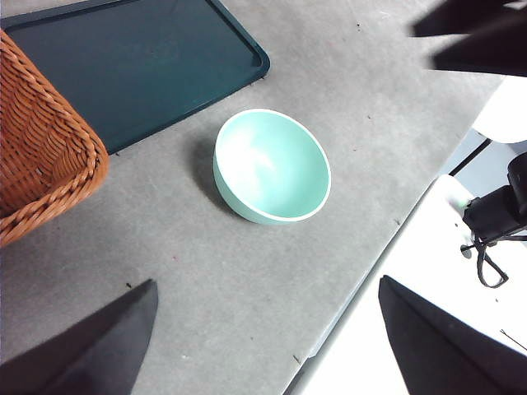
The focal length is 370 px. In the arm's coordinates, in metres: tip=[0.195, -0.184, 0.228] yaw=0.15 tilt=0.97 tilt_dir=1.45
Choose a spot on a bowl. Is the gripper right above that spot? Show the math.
Bowl: pixel (272, 164)
Going straight down, the gripper lands at: (172, 372)
Offset right in the picture ~ 0.081 m
Offset up in the picture ~ 0.216 m
Picture right, in the arm's axes = (cos(yaw), sin(yaw)) = (cos(0.15), sin(0.15)) = (0.989, 0.149)
Picture up, in the arm's axes = (-sin(yaw), cos(yaw)) = (-0.149, 0.989)
Move = offset right * picture right + offset up * picture up = 0.081 * (0.989, 0.149) + 0.216 * (-0.149, 0.989) = (0.048, 0.226) m
New position = tip + move = (0.195, -0.184) + (0.048, 0.226) = (0.243, 0.042) m
Distance to move = sqrt(0.048**2 + 0.226**2) = 0.231 m
Lined up (within 0.02 m)? 0.231 >= 0.02, so no
